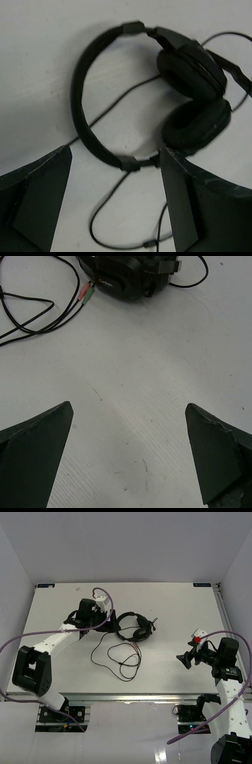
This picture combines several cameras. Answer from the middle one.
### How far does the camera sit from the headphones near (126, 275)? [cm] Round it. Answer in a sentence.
The headphones near (126, 275) is at a depth of 29 cm.

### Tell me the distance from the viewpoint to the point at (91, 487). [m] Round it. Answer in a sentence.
The range from the camera to the point at (91, 487) is 0.25 m.

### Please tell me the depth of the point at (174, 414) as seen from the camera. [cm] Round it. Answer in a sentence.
The estimated depth of the point at (174, 414) from the camera is 29 cm.

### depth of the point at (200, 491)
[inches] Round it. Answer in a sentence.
The depth of the point at (200, 491) is 10 in.

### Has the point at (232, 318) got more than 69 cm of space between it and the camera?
nope

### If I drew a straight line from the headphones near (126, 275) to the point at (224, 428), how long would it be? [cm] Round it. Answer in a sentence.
The distance from the headphones near (126, 275) to the point at (224, 428) is 25 cm.

